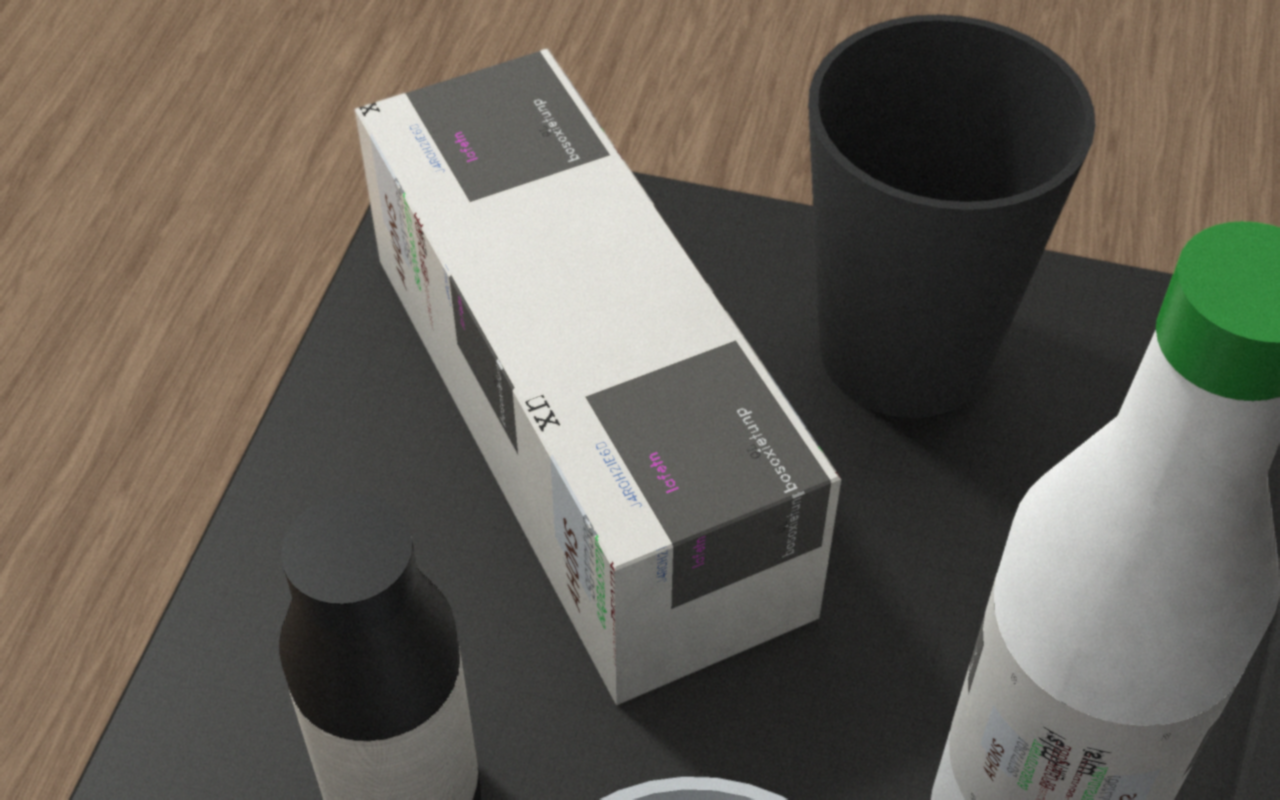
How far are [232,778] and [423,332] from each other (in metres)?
0.17

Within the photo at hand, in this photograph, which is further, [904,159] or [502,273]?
[904,159]

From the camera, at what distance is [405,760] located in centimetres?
44.4

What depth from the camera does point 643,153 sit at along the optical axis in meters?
1.64

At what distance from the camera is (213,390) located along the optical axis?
4.795ft

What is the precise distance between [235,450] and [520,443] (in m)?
0.95

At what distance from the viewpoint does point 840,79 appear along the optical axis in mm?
546

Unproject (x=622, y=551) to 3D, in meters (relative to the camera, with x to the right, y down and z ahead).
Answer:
(-0.005, 0.041, 0.471)

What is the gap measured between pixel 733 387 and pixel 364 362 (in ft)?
0.53

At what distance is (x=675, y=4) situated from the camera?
1771 millimetres

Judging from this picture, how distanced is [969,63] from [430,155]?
0.17 m

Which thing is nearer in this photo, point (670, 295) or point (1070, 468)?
point (1070, 468)

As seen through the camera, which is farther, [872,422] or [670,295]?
[872,422]

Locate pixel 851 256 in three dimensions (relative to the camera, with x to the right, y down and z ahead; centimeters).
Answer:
(6.5, -4.4, 53.7)

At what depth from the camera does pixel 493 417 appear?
0.55m

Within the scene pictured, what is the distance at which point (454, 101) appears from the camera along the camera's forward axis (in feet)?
1.90

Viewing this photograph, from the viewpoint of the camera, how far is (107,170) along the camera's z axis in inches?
63.86
